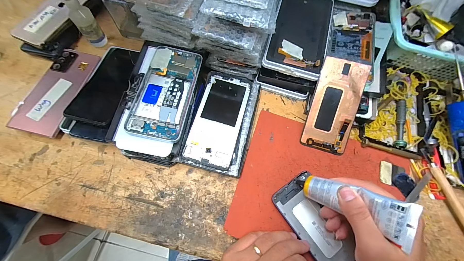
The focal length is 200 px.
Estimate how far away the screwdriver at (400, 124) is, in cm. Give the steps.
Edge pixels: (400, 99), (399, 148)
Real span parallel to the image plane ≈ 8.3 cm
Span in the image = √((400 - 399)² + (148 - 99)²) = 49 px
Depth = focal length × real span / span in the image = 200 × 8.3 / 49 = 33.9 cm
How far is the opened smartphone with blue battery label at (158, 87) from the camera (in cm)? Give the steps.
Edge pixels: (176, 48), (150, 138)
Real span parallel to the image plane ≈ 13.9 cm
Span in the image = √((176 - 150)² + (138 - 48)²) = 94 px
Depth = focal length × real span / span in the image = 200 × 13.9 / 94 = 29.6 cm
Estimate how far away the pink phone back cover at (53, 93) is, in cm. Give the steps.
Edge pixels: (77, 51), (29, 132)
Real span parallel to the image plane ≈ 15.8 cm
Span in the image = √((77 - 29)² + (132 - 51)²) = 94 px
Depth = focal length × real span / span in the image = 200 × 15.8 / 94 = 33.6 cm
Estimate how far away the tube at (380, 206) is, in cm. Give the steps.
Edge pixels: (296, 178), (412, 244)
Real span parallel to the image plane ≈ 15.8 cm
Span in the image = √((412 - 296)² + (244 - 178)²) = 133 px
Depth = focal length × real span / span in the image = 200 × 15.8 / 133 = 23.8 cm
